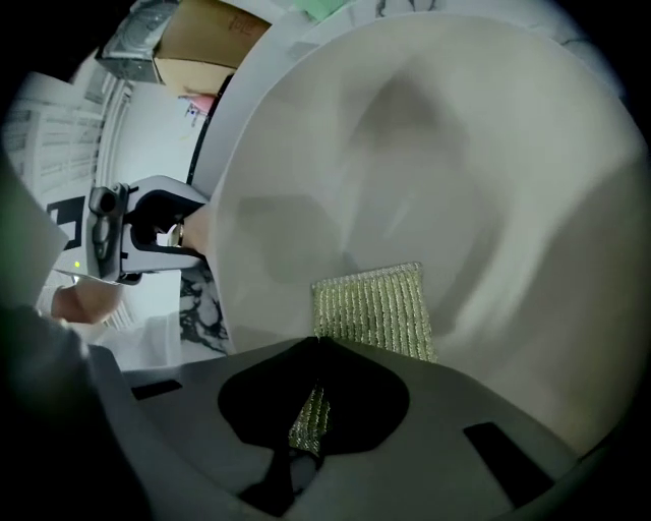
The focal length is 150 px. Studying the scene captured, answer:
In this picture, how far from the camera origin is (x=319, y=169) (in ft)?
0.473

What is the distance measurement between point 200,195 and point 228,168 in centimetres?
6.6

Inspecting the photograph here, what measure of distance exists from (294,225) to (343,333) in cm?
10.6

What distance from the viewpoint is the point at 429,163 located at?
113 millimetres

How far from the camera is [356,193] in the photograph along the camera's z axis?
15.8 centimetres

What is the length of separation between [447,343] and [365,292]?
0.266 feet

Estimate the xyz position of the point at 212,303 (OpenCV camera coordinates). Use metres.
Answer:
(-0.113, 0.043, 0.133)

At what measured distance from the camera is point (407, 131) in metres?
0.117

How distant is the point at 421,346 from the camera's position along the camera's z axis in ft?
0.310

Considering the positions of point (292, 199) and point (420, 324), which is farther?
point (292, 199)

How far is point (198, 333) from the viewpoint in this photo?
3.96 inches

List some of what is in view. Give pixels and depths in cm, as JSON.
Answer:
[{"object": "scrubber", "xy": [373, 306], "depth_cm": 11.3}]

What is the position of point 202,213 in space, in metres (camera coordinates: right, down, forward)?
(-0.123, -0.049, 0.129)

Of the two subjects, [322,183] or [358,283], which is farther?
[322,183]

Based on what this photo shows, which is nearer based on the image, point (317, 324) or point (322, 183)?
point (317, 324)

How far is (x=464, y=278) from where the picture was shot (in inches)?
3.78

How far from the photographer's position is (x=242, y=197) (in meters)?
0.120

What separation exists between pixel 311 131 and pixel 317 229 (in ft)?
0.322
